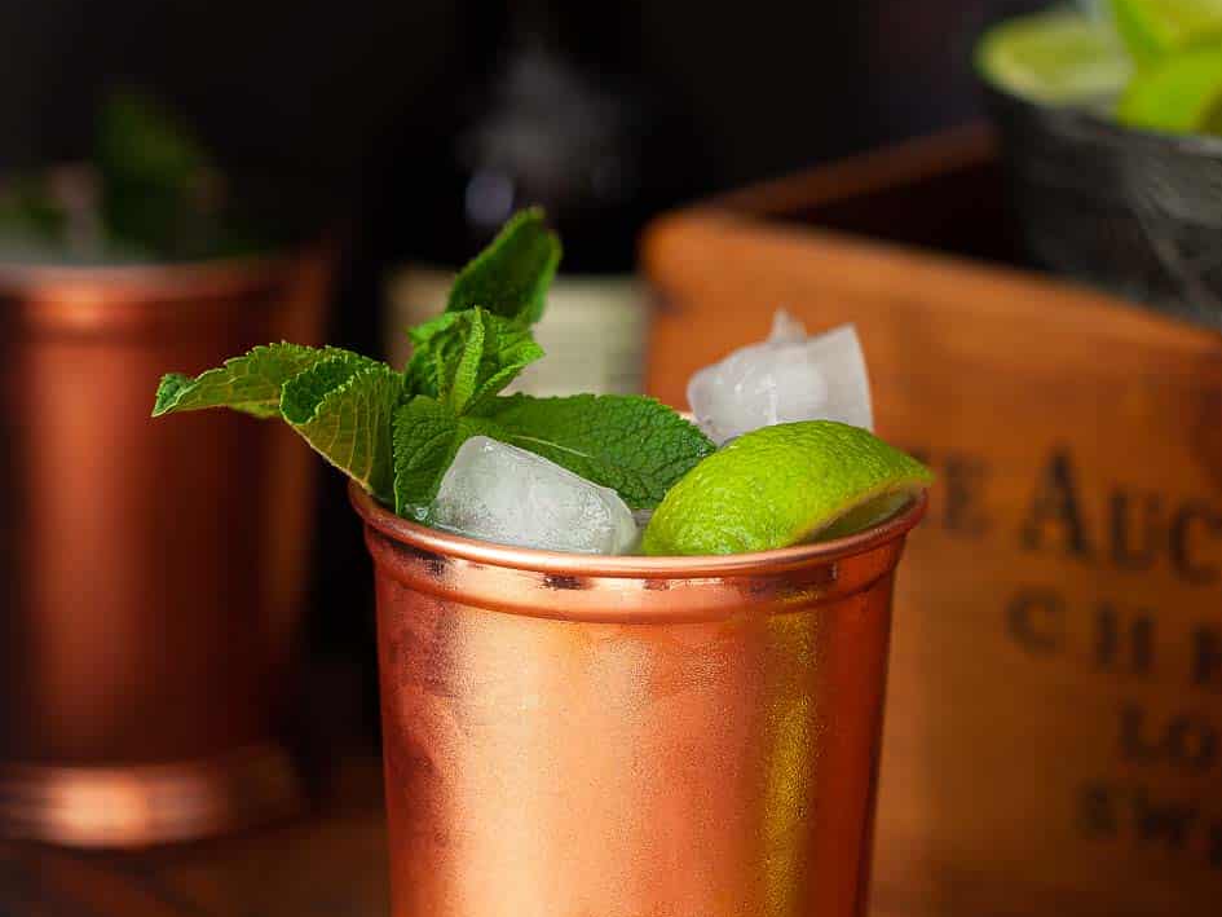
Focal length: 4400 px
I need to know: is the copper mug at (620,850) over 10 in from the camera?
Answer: yes
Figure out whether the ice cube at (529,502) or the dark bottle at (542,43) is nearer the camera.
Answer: the ice cube
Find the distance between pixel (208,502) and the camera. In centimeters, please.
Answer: 89.3 cm
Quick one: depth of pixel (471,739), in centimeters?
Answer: 69.0 cm
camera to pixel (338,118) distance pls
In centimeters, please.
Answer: 104.4 cm
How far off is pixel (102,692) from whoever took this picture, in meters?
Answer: 0.903 m
